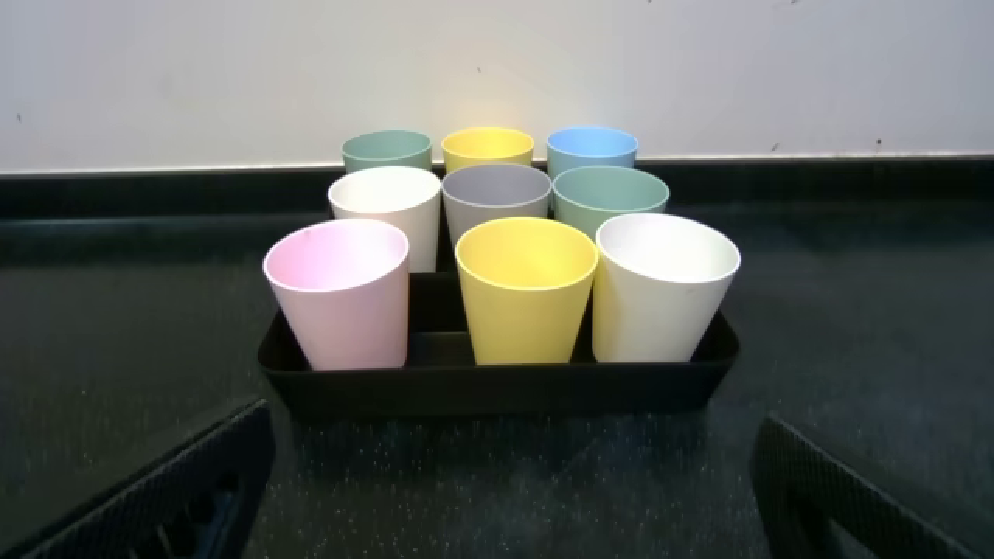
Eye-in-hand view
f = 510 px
Question: Jaw opening for the yellow cup @ (528,291)? Report lengths in millimeters. Answer in JSON.
Answer: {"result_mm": 66}

Question: If you stretched a string from the pink cup @ (337,292) straight to the shallow black rectangular tray @ (497,387), how long would it be? Report lengths in millimeters. Answer in JSON.
Answer: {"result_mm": 99}

Question: Straight-line distance, the yellow cup @ (528,291) to the cream cup @ (665,288)? Report lengths in millimeters. Answer in JSON.
Answer: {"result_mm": 68}

Question: teleop here, will the pink cup @ (337,292) fit between the pads at 100 millimeters open? Answer in JSON.
Answer: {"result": true}

Question: Camera distance of the pink cup @ (337,292)? Report lengths in millimeters. Answer in JSON.
Answer: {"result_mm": 243}

